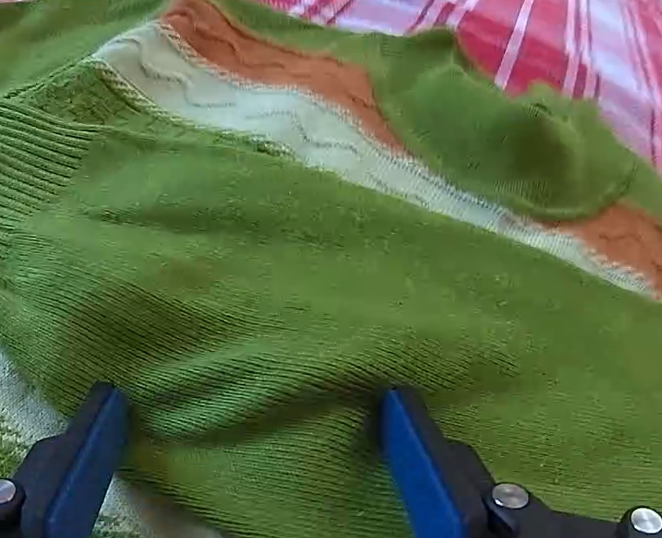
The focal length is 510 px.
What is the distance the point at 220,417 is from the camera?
0.351 feet

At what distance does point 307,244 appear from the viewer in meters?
0.145

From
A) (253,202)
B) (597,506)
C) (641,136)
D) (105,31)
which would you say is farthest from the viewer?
(641,136)

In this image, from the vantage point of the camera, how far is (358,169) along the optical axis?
0.178m

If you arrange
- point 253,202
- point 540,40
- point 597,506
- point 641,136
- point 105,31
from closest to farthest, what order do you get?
point 597,506
point 253,202
point 105,31
point 641,136
point 540,40

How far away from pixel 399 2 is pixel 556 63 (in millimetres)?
110

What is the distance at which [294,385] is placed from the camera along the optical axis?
0.110 metres

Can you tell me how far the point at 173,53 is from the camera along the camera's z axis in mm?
203

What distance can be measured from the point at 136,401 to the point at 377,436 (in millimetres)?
57

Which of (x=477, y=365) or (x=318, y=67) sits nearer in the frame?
(x=477, y=365)

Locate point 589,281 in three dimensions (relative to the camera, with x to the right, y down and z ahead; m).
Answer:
(0.092, 0.005, 0.160)

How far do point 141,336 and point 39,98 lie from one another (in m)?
0.122

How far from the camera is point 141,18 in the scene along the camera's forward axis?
0.734ft

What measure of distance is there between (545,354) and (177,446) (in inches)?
4.14

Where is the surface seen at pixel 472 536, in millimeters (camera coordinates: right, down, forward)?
(24, 41, 69)

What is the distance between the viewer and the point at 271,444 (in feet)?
0.353

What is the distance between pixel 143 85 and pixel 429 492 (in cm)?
18.4

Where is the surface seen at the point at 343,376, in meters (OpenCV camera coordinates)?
(0.003, 0.025, 0.114)

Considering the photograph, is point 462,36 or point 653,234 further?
point 462,36

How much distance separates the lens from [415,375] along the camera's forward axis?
0.122 meters

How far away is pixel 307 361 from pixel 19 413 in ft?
0.235

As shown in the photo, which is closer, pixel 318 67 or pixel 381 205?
pixel 381 205

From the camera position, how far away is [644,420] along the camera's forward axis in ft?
0.435
